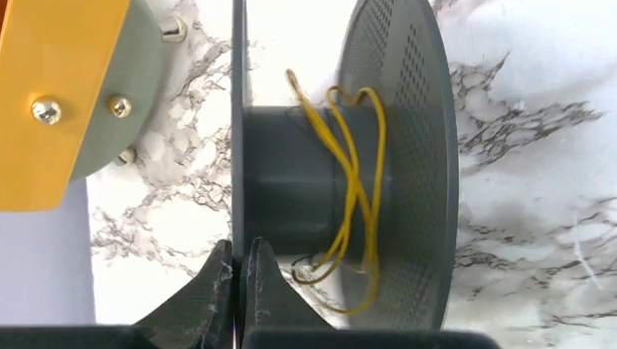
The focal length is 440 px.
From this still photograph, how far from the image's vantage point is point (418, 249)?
15.3cm

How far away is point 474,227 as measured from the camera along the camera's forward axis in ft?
0.88

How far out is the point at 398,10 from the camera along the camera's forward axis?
0.18 metres

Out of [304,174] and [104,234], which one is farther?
[104,234]

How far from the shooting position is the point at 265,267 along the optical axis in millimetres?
111

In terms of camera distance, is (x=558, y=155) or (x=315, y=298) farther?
(x=315, y=298)

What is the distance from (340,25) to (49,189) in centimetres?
28.8

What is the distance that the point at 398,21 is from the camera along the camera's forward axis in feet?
0.58

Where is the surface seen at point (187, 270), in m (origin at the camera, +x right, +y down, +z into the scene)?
(-0.122, 0.096, 0.425)

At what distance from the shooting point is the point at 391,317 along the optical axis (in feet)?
0.56

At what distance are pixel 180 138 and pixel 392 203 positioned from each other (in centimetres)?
31.3

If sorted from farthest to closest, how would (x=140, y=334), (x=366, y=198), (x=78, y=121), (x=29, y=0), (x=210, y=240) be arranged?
(x=210, y=240), (x=78, y=121), (x=29, y=0), (x=366, y=198), (x=140, y=334)

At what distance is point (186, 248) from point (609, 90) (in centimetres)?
35.5

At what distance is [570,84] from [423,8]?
0.432 ft

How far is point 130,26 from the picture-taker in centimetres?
36.4

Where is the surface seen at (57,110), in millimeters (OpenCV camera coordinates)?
(-196, -51, 324)

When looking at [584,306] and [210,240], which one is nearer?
[584,306]

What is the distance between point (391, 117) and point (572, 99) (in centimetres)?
12.2

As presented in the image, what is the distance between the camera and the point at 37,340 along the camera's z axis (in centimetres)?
3.0

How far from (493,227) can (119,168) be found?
417 millimetres

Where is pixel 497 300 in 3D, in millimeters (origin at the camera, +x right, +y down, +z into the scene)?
(109, 73, 259)

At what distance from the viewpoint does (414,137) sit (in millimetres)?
160

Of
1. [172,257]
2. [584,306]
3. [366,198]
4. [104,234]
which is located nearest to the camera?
[366,198]
